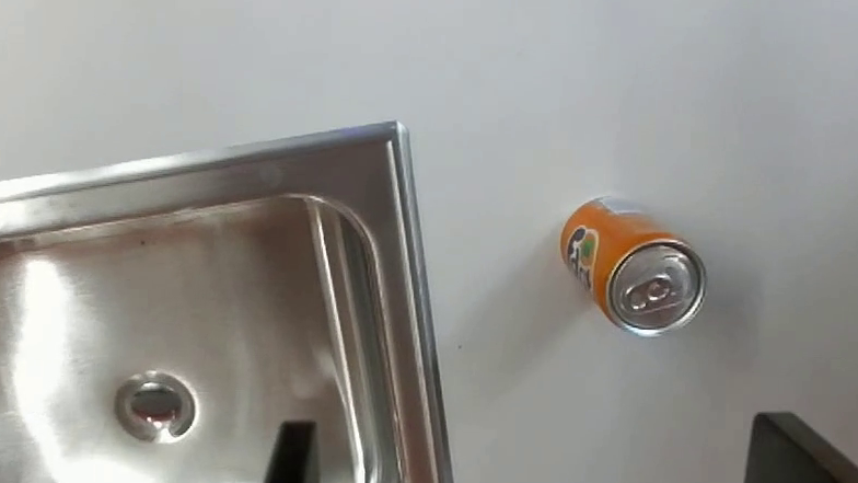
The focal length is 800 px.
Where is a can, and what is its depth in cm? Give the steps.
Location: (635, 265)
Endpoints: (595, 303), (667, 231)
Apparent size = √((667 − 595)² + (303 − 231)²) = 102 px
Physical size ≈ 5.2 cm
Distance from the camera = focal length × physical size ÷ apparent size = 800 × 5.2 ÷ 102 = 40.8 cm
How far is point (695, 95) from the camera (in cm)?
48.1
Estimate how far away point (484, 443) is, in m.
0.58
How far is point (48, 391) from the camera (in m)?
0.65
